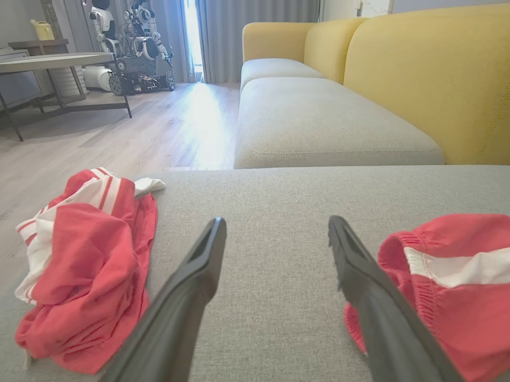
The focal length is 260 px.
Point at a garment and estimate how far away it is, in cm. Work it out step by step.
Pixel: (87, 234)
Edges: (28, 261), (145, 277)
Size in pixels = √((145 − 28)² + (277 − 261)²) = 118 px
Actual size ≈ 10.6 cm
Depth = focal length × actual size ÷ size in pixels = 260 × 10.6 ÷ 118 = 23.4 cm
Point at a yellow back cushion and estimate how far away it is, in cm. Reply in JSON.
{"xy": [491, 73], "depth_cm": 59.1}
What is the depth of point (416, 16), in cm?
92.0
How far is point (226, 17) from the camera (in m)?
3.178
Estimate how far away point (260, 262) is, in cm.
27.6
